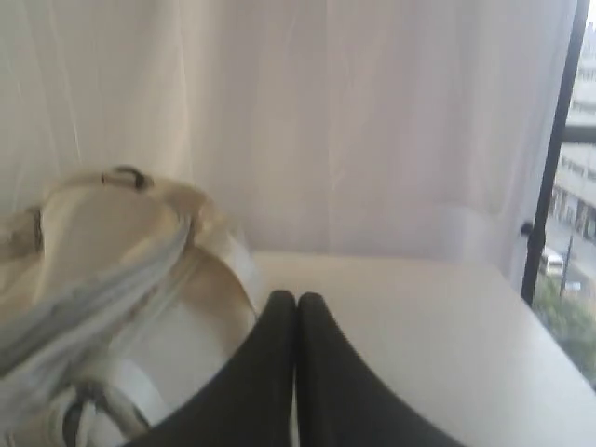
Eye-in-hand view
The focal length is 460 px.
Input: Given 30 cm, is the spot at pixel column 315, row 284 nearer the camera than that? True or false?
Output: false
Input: Tell me which of the spot at pixel column 569, row 427 and the spot at pixel column 183, row 195 sits nearer to the lens.
Output: It's the spot at pixel column 569, row 427.
Input: camera to the spot at pixel column 65, row 276 distance pls
Output: Close to 43.3 cm.
Input: The spot at pixel column 119, row 272 closer than the spot at pixel column 205, row 191? True or false?
Output: true
Input: In this picture, how far from the camera is the spot at pixel column 282, row 184?
Output: Its depth is about 79.6 cm.
Input: what is distance between the spot at pixel column 119, row 272 and the spot at pixel column 569, row 427
Output: It comes to 40.3 cm.
